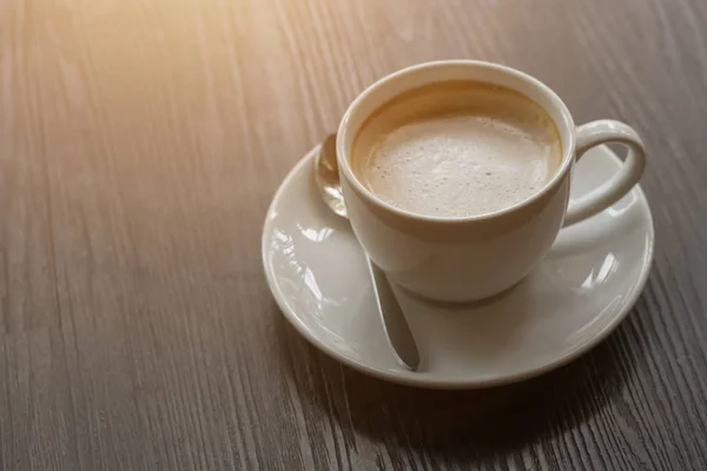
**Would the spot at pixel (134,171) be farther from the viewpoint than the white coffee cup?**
yes

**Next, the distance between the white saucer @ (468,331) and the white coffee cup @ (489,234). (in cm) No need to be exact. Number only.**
4

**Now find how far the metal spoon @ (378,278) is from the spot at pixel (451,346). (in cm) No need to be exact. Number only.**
5

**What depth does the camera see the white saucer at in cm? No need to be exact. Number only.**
43

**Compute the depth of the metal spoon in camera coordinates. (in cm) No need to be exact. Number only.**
45

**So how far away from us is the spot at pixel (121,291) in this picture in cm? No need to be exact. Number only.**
46

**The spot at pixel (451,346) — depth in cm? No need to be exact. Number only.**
42

